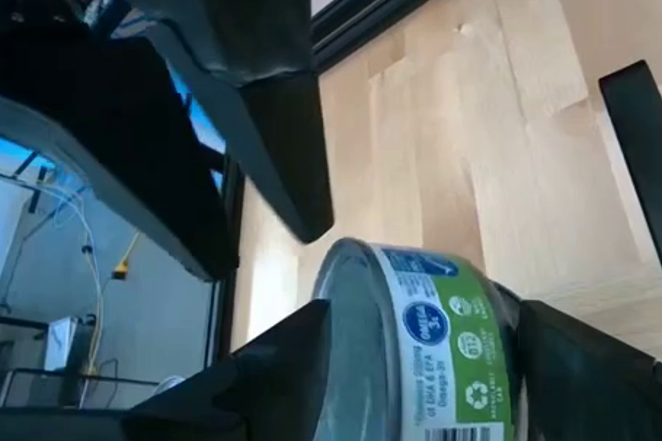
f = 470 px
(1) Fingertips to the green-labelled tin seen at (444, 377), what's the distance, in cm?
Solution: 1.6
